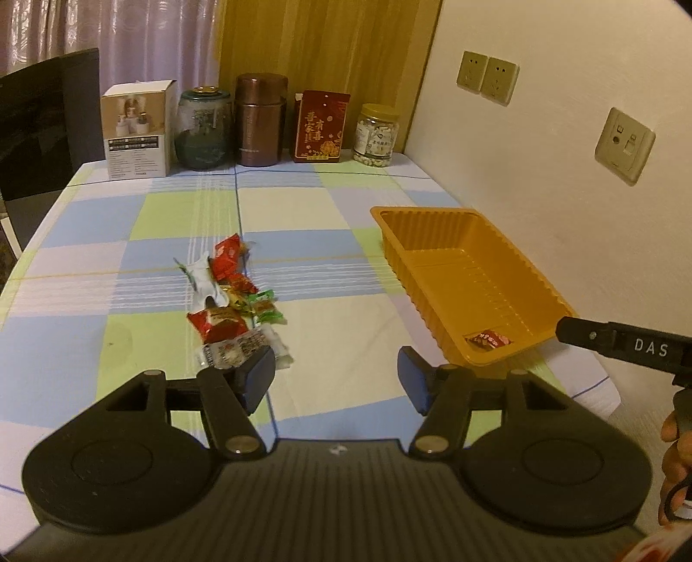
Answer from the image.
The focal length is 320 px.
the depth at the worktop located at column 329, row 208 (mm)? Answer in JSON.
Answer: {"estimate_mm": 567}
the depth at the white box located at column 136, row 130 (mm)? Answer in JSON.
Answer: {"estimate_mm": 483}
the depth at the surface at column 555, row 229 (mm)? Answer in JSON.
Answer: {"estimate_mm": 447}
the depth at the red packet located at column 320, row 128 (mm)? Answer in JSON.
Answer: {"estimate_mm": 651}
the depth at the orange tray located at column 437, row 216 (mm)? Answer in JSON.
Answer: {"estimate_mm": 486}
